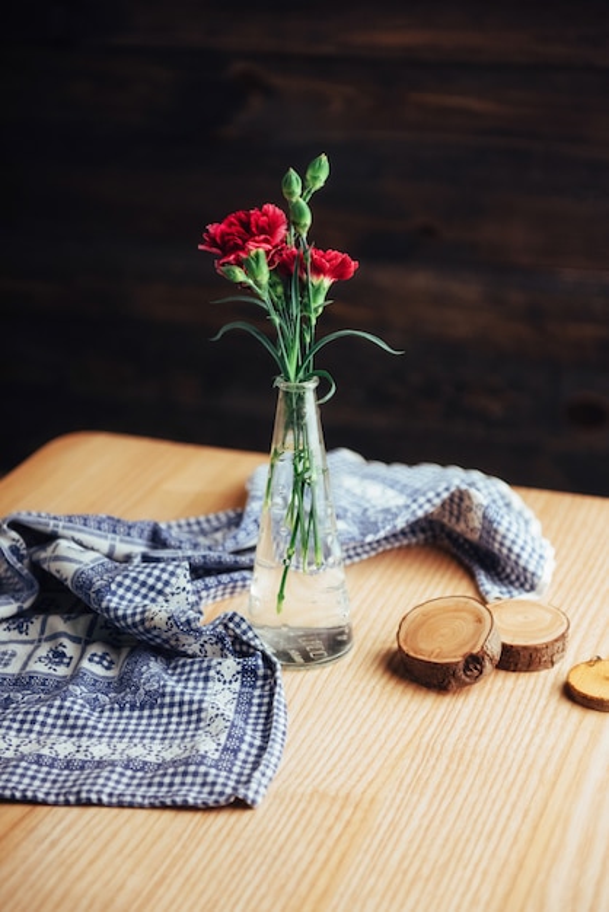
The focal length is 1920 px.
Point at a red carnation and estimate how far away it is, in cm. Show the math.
Position in the image: (245, 233)
Edge pixels: (200, 249), (286, 219)
Span in the image = √((286 - 200)² + (249 - 219)²) = 91 px
Actual span ≈ 5.6 cm
Distance from the camera = focal length · actual span / span in the image = 1920 · 5.6 / 91 = 118.2 cm
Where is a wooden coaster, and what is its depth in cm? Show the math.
Position in the image: (449, 643)
Edge pixels: (398, 649), (499, 635)
Span in the image = √((499 - 398)² + (649 - 635)²) = 102 px
Actual span ≈ 6.5 cm
Distance from the camera = focal length · actual span / span in the image = 1920 · 6.5 / 102 = 122.4 cm
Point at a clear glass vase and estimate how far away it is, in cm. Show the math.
Position in the image: (299, 542)
Edge pixels: (293, 385), (302, 667)
Span in the image = √((302 - 293)² + (667 - 385)²) = 282 px
Actual span ≈ 18.4 cm
Distance from the camera = focal length · actual span / span in the image = 1920 · 18.4 / 282 = 125.3 cm
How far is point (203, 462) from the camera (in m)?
1.55
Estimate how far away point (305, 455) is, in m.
1.23
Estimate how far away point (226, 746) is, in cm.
116.0
